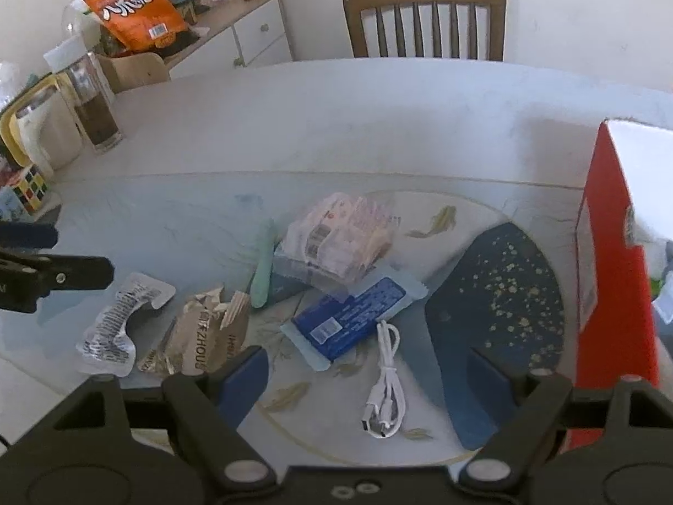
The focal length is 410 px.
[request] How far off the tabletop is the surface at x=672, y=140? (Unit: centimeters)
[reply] 10.4 centimeters
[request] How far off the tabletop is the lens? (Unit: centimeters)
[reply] 24.8 centimeters
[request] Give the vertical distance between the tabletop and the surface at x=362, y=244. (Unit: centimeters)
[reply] 3.7 centimeters
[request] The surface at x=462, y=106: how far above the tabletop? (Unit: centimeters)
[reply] 0.0 centimeters
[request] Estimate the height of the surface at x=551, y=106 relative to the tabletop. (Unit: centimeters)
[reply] 0.0 centimeters
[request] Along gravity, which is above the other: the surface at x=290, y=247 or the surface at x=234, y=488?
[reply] The surface at x=234, y=488
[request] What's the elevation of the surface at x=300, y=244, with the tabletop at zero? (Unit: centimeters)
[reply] 3.9 centimeters
